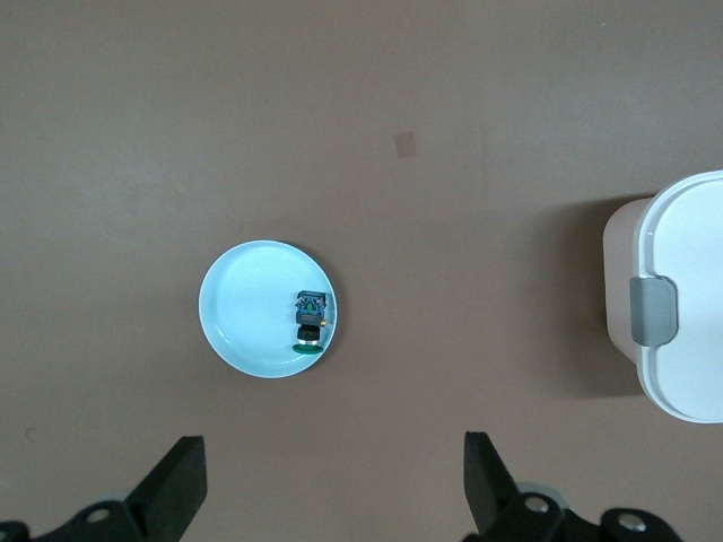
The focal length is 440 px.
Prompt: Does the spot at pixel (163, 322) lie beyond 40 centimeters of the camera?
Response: Yes

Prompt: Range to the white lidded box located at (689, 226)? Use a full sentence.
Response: From the lens, the white lidded box located at (689, 226) is about 38.4 centimeters away.

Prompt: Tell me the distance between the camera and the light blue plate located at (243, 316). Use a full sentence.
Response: The light blue plate located at (243, 316) appears at a camera distance of 59.3 centimeters.

